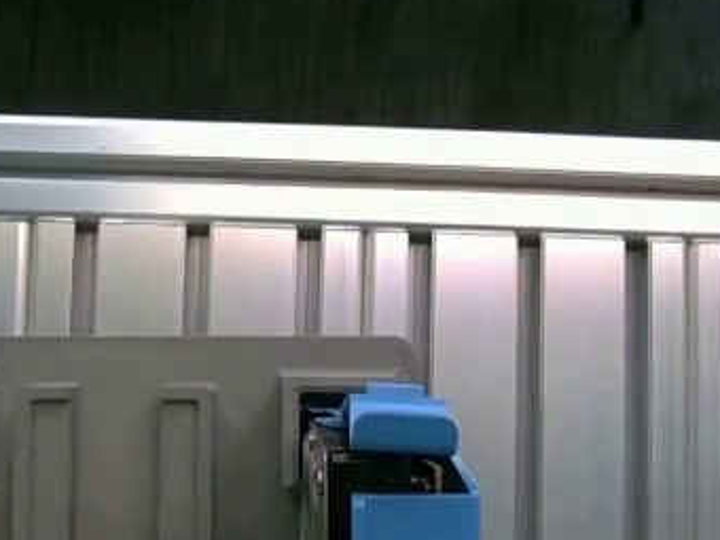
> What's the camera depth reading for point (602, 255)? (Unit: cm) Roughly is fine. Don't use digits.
Thirty-one centimetres.
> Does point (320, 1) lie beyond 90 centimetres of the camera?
Yes.
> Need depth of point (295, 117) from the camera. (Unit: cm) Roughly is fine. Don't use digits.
One hundred fifteen centimetres.
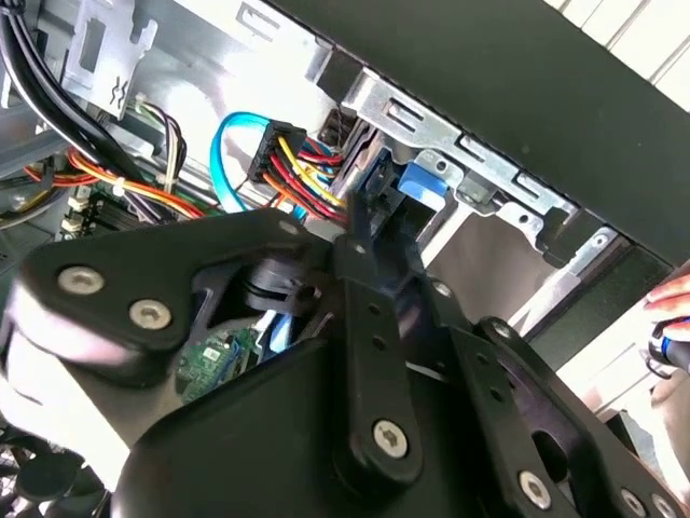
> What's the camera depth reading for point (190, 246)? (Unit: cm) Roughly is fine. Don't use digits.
Nine centimetres.
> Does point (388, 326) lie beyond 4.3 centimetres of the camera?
Yes.
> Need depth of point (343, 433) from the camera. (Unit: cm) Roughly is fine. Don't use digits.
Seven centimetres.
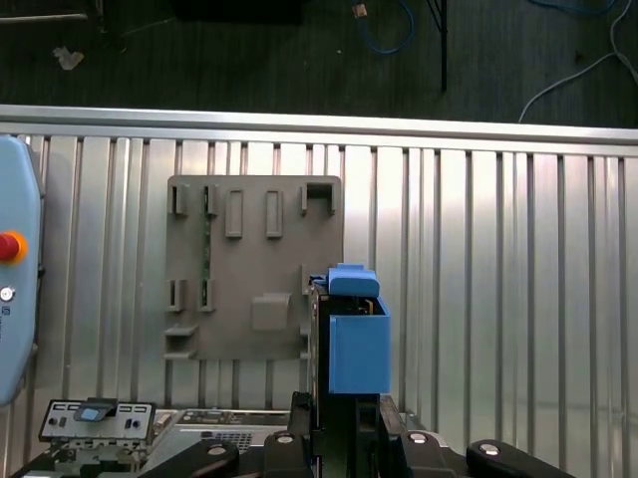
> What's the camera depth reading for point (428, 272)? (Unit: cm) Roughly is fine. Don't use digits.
Forty-eight centimetres.
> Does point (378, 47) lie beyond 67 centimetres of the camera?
Yes.
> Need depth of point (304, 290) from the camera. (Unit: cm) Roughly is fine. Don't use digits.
Forty-six centimetres.
